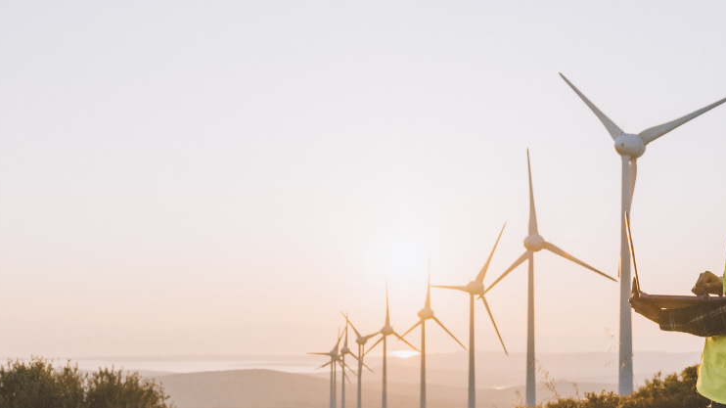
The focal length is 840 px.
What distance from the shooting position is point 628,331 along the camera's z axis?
1355 inches

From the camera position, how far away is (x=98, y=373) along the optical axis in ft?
85.9

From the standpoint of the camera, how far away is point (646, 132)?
36.4 metres

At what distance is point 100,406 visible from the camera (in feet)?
81.8

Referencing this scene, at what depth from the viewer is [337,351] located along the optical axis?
78789mm

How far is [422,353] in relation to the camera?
206 feet

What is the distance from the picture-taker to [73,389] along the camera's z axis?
81.9 feet

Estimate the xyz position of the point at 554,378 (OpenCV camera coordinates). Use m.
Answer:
(3.09, 2.81, 13.26)

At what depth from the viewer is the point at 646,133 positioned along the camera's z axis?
36.4 meters

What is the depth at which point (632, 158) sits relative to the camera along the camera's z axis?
37.2m

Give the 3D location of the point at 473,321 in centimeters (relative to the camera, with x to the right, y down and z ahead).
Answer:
(715, 753, 5347)
